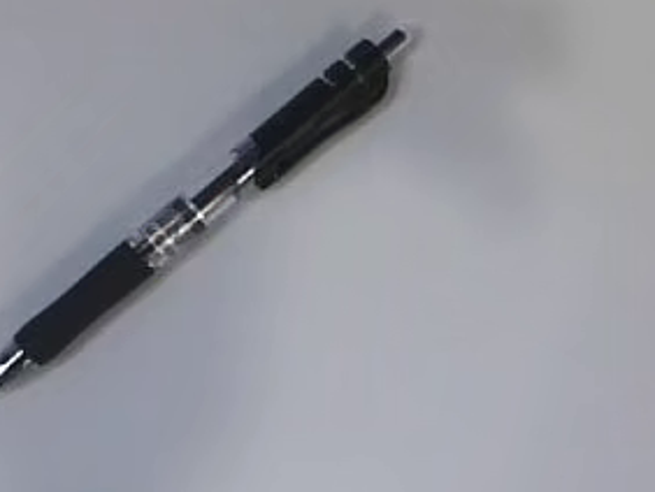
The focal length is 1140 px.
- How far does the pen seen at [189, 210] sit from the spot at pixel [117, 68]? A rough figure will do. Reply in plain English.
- ~4 cm
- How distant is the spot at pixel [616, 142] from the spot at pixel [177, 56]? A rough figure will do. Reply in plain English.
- That's roughly 13 cm.
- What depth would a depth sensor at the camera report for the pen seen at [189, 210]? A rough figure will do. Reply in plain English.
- That's 31 cm.
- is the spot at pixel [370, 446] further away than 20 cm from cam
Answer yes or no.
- yes
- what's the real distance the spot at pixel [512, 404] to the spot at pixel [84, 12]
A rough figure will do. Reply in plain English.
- Around 16 cm.
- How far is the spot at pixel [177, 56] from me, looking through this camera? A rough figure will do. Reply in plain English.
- About 32 cm from the camera.
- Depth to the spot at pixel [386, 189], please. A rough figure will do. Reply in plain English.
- Somewhere near 32 cm.
